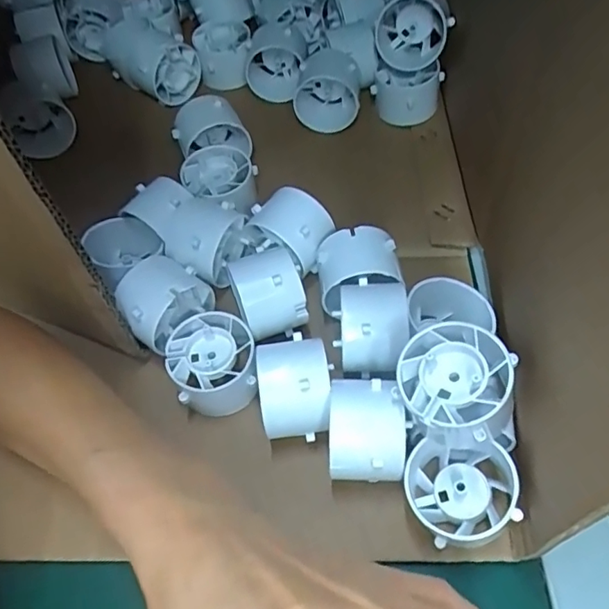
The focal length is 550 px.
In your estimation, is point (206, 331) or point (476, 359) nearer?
point (476, 359)

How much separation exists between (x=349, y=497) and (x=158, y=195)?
0.692 feet

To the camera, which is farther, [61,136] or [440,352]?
[61,136]

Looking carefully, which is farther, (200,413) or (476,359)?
(200,413)

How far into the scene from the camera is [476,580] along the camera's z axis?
0.271m

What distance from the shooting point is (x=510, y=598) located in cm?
26.8

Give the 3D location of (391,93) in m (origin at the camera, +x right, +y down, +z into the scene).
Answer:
(0.065, -0.159, 0.411)

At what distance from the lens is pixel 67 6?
464 mm

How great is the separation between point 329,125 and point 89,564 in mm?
330

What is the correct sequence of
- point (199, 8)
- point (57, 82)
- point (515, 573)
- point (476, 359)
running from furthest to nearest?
point (57, 82)
point (199, 8)
point (515, 573)
point (476, 359)

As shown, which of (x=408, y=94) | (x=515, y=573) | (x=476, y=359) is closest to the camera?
(x=476, y=359)

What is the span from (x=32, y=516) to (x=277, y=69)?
35.7 centimetres

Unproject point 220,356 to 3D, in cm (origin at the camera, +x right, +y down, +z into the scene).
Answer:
(-4.6, 2.8, 30.1)

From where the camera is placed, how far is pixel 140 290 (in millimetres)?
306

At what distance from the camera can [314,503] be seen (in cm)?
28.5

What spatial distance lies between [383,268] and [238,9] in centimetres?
28.0

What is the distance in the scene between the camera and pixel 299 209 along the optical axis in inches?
12.75

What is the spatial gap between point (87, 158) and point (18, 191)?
0.234 meters

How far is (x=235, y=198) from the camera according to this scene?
1.192 feet

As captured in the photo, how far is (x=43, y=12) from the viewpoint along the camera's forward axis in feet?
1.526

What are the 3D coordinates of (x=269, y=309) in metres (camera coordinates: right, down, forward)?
(-0.020, 0.003, 0.309)

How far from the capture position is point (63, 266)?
0.864 feet

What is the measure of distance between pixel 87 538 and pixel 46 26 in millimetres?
424
